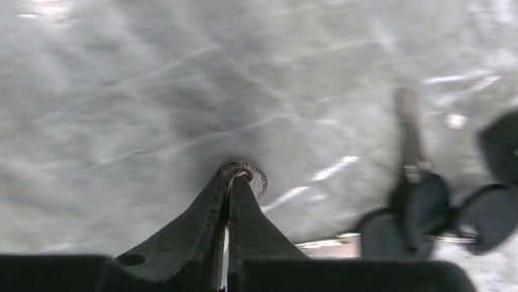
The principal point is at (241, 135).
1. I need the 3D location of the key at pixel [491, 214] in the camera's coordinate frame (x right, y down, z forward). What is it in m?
0.096, 0.030, 0.153
